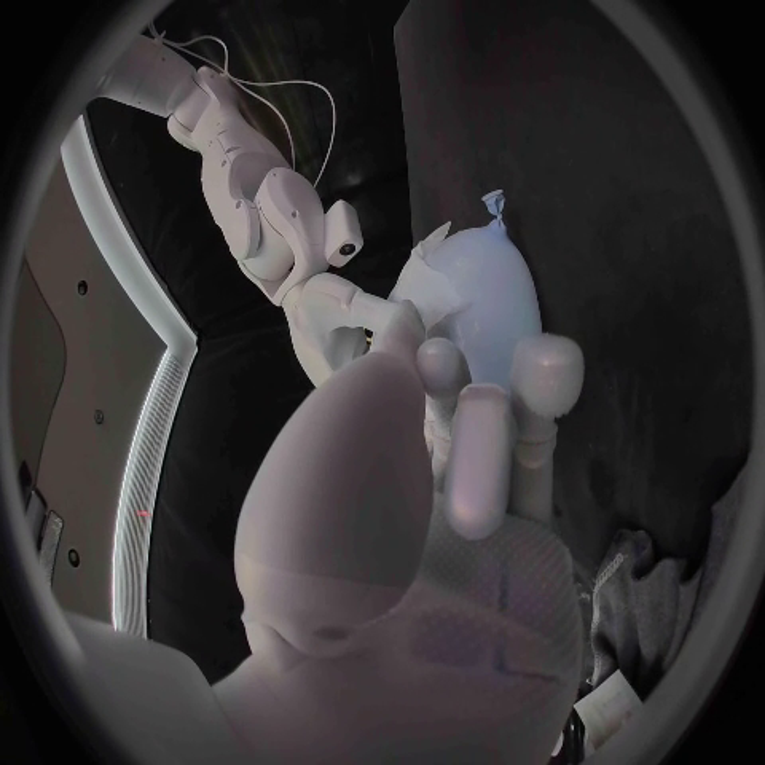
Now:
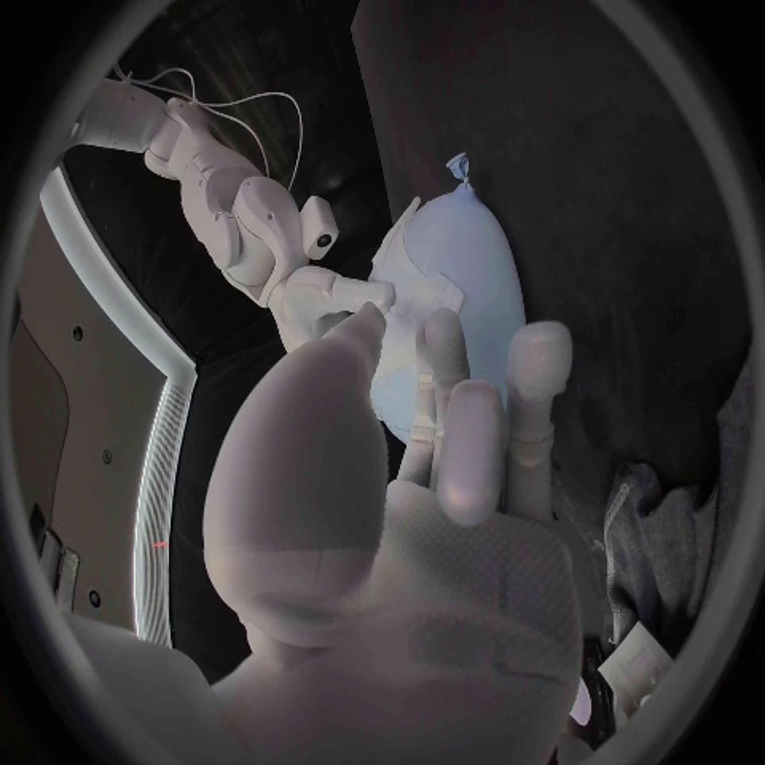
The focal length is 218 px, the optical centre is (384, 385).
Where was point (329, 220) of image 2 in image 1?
[355, 230]
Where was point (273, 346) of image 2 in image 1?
[276, 334]
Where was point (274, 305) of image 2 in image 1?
[289, 306]
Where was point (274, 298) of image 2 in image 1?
[290, 300]
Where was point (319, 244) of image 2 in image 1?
[342, 252]
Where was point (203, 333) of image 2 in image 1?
[207, 309]
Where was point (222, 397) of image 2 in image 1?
[219, 376]
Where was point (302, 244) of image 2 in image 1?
[324, 249]
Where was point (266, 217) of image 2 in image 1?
[290, 214]
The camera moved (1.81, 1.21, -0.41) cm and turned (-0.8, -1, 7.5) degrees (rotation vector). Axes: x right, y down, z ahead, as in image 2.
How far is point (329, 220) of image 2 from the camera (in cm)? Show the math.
Same point in image 1: (355, 230)
Lens distortion: too large to triangulate
Depth ~ 20.1 cm
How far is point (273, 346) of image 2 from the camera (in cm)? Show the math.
Same point in image 1: (276, 334)
Lens distortion: too large to triangulate
Depth ~ 115.6 cm
